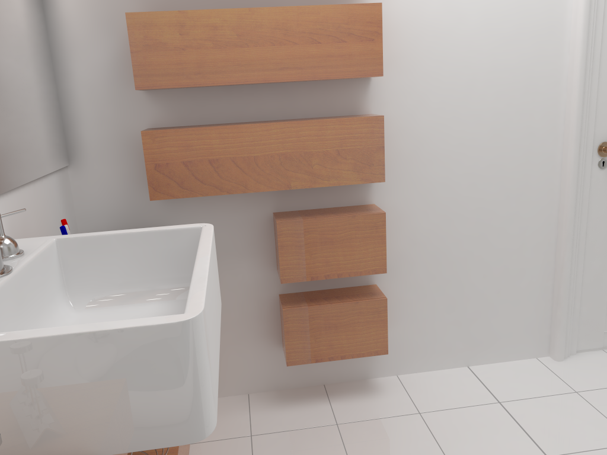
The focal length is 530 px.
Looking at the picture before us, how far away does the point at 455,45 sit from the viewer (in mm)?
2042

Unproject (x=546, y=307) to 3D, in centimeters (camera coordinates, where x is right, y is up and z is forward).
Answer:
(110, -36, 238)

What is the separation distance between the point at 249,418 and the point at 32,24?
162 cm

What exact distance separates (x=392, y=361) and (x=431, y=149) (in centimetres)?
95

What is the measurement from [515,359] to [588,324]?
14.9 inches

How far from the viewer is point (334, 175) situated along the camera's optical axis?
1.93m

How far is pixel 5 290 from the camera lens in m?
1.06

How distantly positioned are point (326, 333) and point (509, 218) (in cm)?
93

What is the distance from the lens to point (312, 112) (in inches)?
79.9

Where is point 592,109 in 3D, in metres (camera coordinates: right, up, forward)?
(1.19, 0.49, 2.17)

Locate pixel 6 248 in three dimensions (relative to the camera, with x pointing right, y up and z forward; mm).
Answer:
(-675, -48, 1196)

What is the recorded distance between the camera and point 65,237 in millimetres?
1374

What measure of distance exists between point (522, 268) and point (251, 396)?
1.31 metres

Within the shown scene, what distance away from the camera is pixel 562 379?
88.8 inches

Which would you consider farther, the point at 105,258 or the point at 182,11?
the point at 182,11

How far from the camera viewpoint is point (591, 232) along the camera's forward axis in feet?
7.60

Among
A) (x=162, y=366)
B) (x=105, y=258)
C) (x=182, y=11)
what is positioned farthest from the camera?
(x=182, y=11)

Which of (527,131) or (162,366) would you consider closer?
(162,366)

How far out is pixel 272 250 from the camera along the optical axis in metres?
2.14

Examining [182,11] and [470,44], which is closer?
[182,11]

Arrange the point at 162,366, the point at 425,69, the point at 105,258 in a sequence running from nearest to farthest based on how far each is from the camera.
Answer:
1. the point at 162,366
2. the point at 105,258
3. the point at 425,69

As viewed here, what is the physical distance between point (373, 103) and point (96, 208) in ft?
3.74

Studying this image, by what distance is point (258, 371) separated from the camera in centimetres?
226
